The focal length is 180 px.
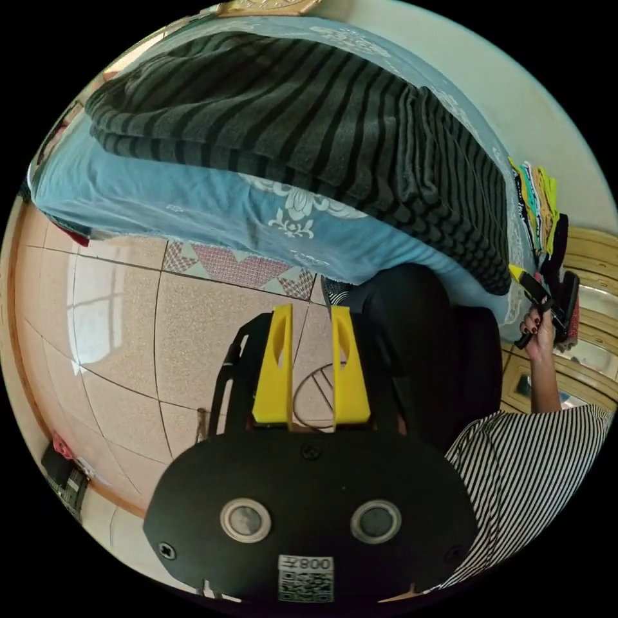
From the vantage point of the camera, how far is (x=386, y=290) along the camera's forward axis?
0.957ft

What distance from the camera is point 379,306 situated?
0.984ft
